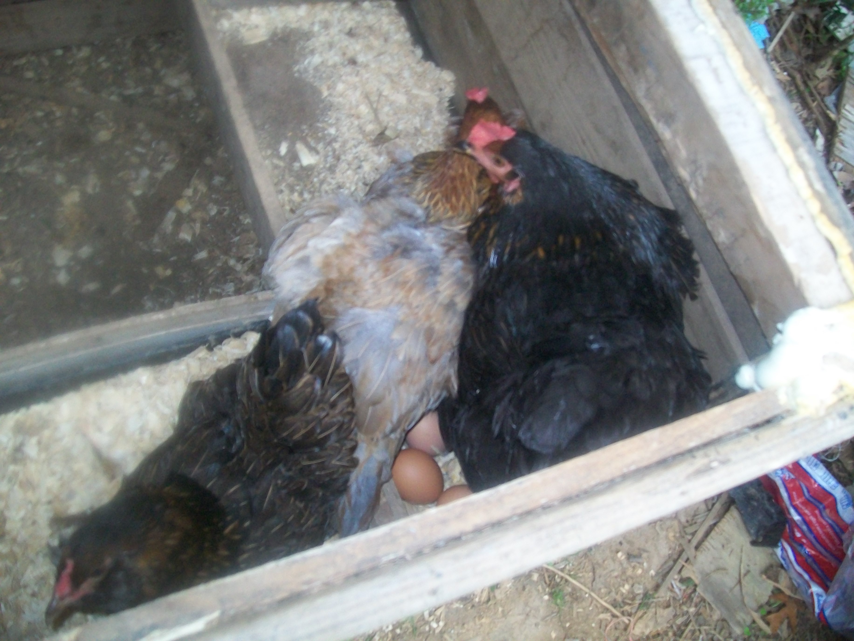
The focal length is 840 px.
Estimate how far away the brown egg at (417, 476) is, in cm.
77.8
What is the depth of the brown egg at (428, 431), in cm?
79.9
